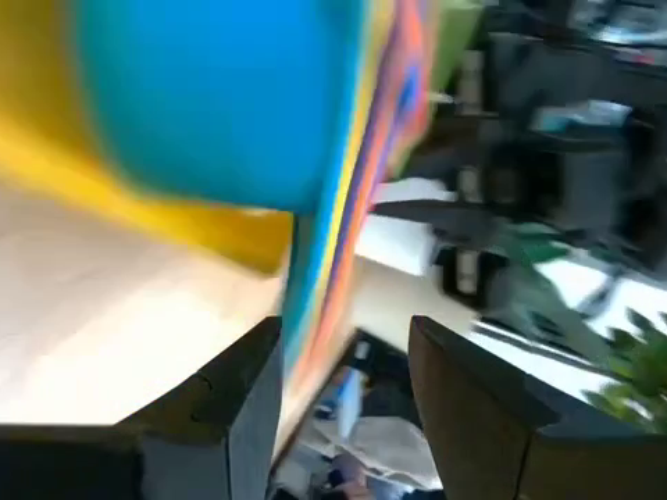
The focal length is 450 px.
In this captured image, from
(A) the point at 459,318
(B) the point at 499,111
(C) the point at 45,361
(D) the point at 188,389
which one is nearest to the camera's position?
(D) the point at 188,389

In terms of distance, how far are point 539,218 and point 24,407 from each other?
28.6 centimetres

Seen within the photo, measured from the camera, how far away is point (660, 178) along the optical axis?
0.280m

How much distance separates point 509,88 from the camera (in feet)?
1.012

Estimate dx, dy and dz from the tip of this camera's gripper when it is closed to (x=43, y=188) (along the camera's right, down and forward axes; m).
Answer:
(-0.089, -0.039, 0.018)

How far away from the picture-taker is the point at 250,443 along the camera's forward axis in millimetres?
69

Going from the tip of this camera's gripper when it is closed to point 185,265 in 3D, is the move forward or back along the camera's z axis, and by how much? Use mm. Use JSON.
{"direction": "forward", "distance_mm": 105}

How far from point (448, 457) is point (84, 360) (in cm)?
14.5

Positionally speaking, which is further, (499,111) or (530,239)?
(530,239)

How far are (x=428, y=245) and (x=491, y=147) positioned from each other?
0.385 feet

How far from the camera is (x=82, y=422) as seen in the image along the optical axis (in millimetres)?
179

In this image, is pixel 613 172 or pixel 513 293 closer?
pixel 613 172

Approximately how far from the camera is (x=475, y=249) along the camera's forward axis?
332 mm

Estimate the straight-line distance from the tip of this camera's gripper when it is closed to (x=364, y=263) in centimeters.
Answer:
42.8

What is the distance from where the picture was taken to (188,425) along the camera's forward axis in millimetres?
56

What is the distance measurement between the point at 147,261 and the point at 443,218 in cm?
20.6

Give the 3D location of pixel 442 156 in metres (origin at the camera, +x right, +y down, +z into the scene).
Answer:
(0.073, -0.064, 0.312)

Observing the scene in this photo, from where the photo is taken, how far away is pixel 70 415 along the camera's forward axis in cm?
17.1

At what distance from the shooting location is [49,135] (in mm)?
121

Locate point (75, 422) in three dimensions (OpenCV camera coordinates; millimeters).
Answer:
(-106, 71, 175)

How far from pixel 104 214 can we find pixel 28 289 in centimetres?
3.4

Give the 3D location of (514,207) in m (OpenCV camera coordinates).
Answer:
(0.120, -0.028, 0.308)

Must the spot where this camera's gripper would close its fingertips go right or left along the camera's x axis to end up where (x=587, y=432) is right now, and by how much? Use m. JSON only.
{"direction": "right", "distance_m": 0.029}

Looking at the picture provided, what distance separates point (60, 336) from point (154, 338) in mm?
59

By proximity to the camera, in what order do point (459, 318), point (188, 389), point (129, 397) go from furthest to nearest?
point (459, 318)
point (129, 397)
point (188, 389)

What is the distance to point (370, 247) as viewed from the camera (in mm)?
440

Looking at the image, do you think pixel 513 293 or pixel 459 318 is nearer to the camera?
pixel 513 293
